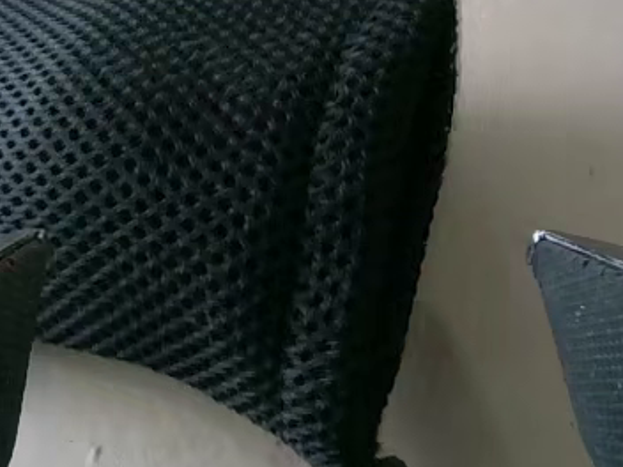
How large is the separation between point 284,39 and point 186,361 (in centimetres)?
5.9

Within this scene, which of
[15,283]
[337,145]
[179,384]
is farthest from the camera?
[179,384]

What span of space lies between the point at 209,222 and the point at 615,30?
9.8 cm

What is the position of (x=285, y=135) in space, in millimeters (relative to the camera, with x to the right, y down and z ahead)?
(-4, -16, 114)

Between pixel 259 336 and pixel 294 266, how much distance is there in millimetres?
12

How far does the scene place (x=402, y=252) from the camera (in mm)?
115

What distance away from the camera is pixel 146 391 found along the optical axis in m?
0.14

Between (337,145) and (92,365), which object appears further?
(92,365)

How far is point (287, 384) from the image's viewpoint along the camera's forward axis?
109 mm

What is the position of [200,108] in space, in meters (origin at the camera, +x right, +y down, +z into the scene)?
(-0.019, -0.022, 0.119)

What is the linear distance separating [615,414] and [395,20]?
70 millimetres

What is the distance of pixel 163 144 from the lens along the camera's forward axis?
119mm

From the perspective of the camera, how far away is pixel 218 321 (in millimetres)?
111

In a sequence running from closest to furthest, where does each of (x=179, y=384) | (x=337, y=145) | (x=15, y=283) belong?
1. (x=15, y=283)
2. (x=337, y=145)
3. (x=179, y=384)

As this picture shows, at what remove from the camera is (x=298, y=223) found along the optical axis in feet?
0.36

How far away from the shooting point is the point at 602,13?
15.5 cm

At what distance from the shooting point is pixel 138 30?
0.436 feet

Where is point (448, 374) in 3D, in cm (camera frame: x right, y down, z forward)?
(2.4, 2.5, 12.6)

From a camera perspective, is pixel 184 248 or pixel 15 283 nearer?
pixel 15 283

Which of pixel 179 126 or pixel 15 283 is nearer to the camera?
pixel 15 283

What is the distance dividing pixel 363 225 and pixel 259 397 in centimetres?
3.2

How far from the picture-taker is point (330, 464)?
0.11 metres
